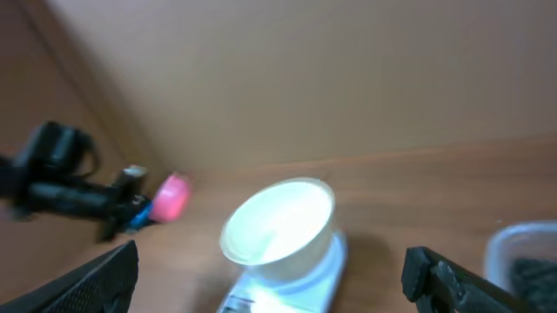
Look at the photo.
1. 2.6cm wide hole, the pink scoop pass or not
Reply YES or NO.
NO
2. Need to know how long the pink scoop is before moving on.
7.2cm
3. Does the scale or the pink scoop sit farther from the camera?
the pink scoop
